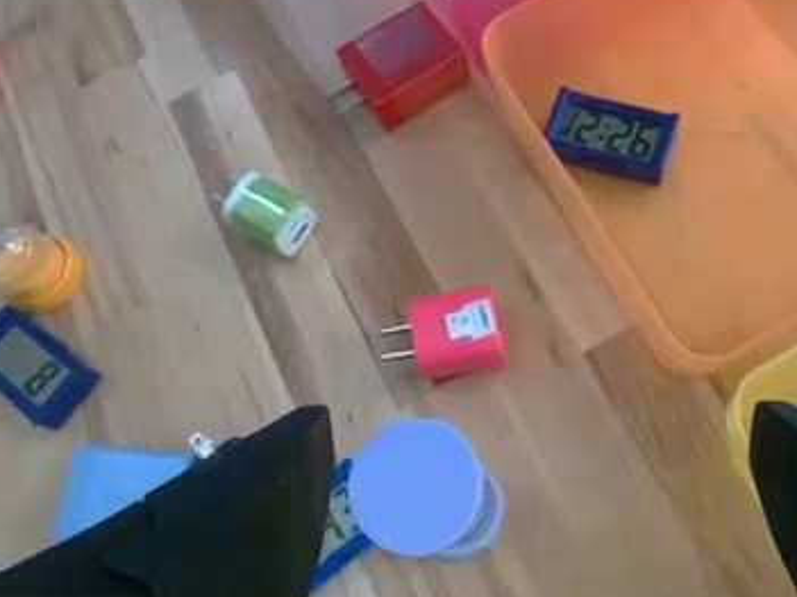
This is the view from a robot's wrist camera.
Moving straight along its axis, the tool tip reaches the level of the lavender hourglass after 10.4 cm.
Lining my fingers up with the lavender hourglass takes a sideways move of 3.1 cm left.
For a straight-on approach to the dark blue timer, shift the end effector 5.1 cm right and 0.5 cm up.
The forward distance from the fingertips along the tool axis to the dark blue timer is 27.9 cm.
